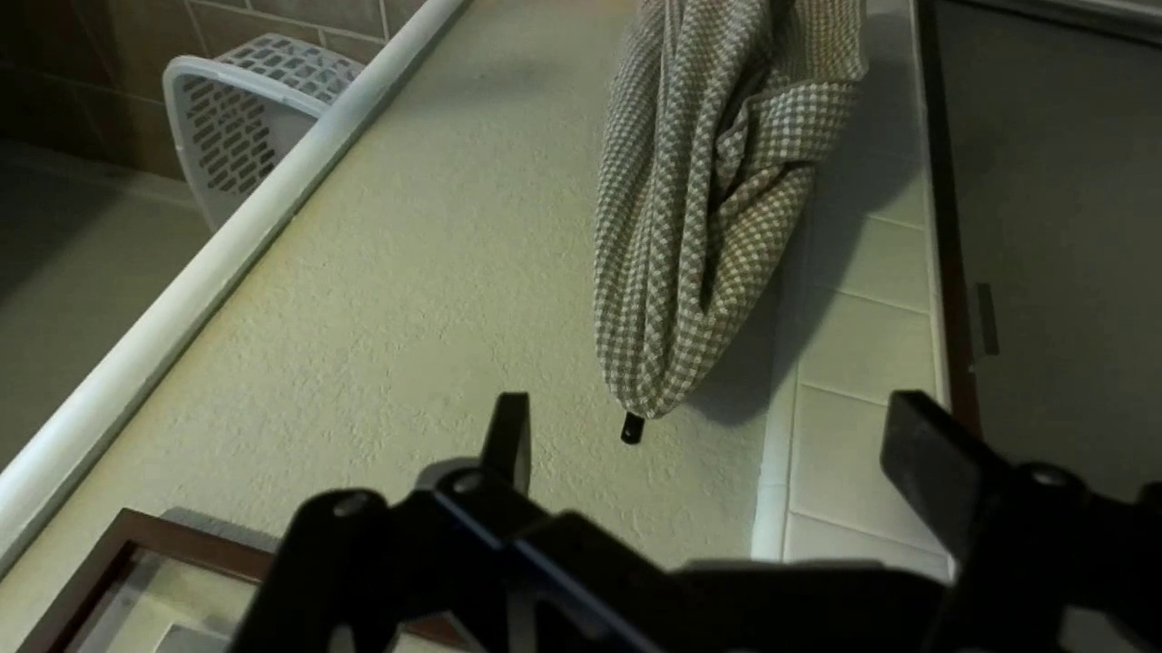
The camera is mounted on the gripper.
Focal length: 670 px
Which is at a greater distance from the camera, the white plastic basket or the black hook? white plastic basket
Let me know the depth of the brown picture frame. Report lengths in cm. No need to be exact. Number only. 40
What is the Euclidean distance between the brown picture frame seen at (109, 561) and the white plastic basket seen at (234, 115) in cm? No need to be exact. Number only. 125
